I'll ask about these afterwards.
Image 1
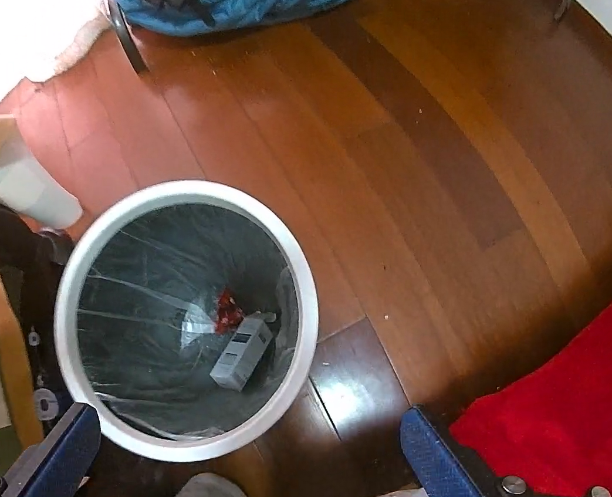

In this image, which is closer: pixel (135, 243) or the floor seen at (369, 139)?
pixel (135, 243)
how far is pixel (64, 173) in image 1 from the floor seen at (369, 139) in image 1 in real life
63.4 cm
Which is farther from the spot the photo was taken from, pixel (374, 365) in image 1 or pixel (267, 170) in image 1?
pixel (267, 170) in image 1
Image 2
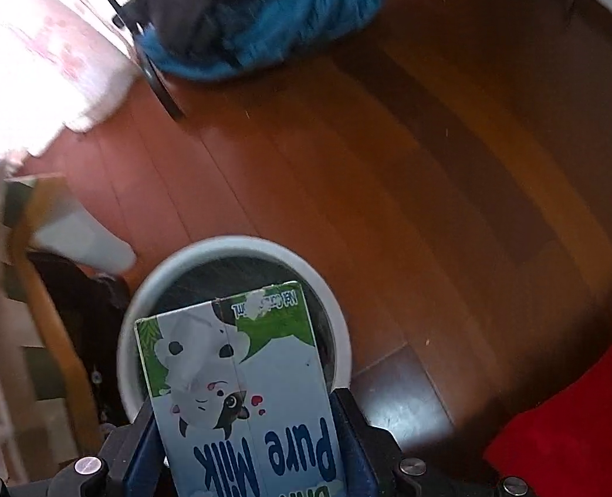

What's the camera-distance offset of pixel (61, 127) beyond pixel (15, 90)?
22.8 cm
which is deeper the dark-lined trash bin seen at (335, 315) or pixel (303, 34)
pixel (303, 34)
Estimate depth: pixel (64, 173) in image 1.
65.0 cm
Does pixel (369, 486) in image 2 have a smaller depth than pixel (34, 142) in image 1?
yes
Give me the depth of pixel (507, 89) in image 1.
71.3 cm
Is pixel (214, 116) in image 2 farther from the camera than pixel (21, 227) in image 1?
yes
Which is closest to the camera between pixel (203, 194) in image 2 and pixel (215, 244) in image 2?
pixel (215, 244) in image 2
